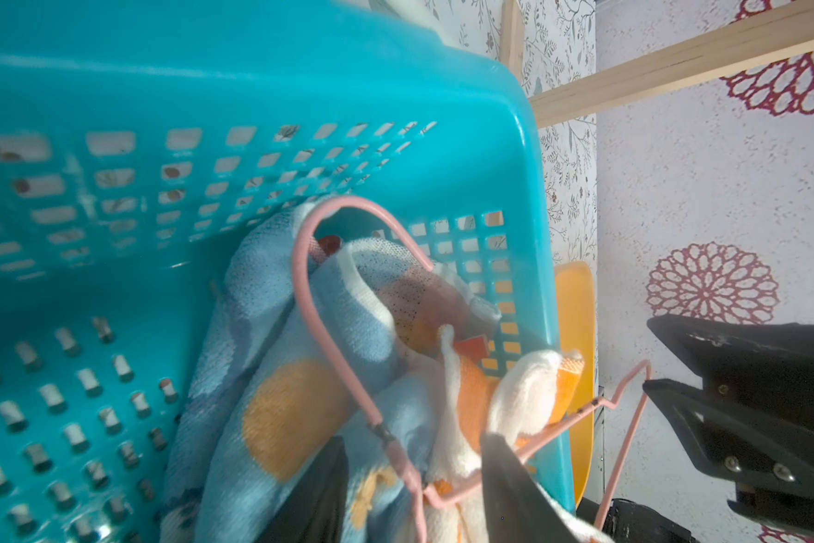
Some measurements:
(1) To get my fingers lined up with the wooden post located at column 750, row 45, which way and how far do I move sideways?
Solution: right: 8.1 inches
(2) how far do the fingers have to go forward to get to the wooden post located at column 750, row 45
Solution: approx. 6.7 inches
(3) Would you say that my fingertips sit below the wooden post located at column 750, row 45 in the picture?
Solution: yes
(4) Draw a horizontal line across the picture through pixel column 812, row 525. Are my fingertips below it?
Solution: no
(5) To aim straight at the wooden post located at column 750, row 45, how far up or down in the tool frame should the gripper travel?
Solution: up: 4.7 inches
